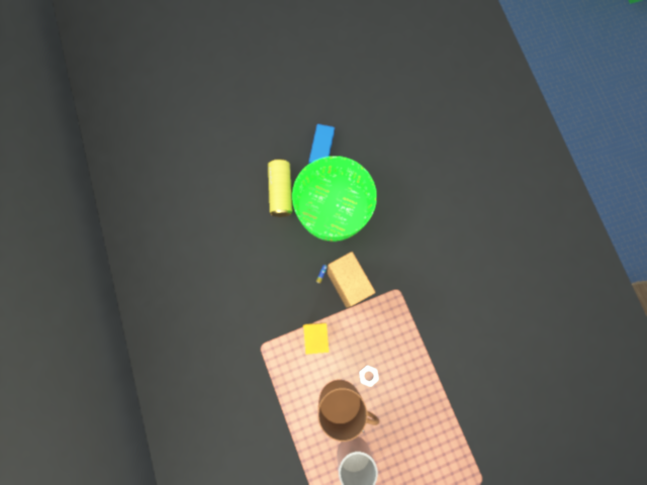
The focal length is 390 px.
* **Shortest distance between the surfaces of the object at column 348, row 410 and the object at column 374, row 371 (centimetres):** 1.7 centimetres
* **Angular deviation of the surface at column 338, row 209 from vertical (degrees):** 90°
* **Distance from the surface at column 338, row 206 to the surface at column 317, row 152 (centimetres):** 14.7 centimetres
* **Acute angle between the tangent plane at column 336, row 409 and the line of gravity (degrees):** 90°
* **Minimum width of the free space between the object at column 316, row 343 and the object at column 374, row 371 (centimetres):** 8.9 centimetres
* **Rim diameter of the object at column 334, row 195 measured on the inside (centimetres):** 18.7 centimetres
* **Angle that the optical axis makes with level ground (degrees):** 79°
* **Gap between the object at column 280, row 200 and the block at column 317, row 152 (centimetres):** 4.9 centimetres
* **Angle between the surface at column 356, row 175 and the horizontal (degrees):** 83°
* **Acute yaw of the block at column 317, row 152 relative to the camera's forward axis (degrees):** 10°
